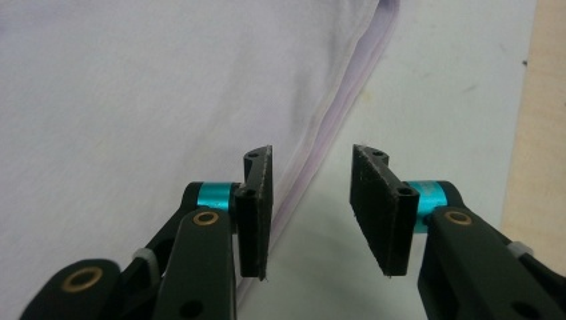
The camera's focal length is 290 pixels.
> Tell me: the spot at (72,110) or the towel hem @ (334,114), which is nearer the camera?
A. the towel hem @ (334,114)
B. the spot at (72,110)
A
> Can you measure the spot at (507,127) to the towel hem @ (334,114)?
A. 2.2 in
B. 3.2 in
B
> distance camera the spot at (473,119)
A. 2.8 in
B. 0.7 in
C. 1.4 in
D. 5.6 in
D
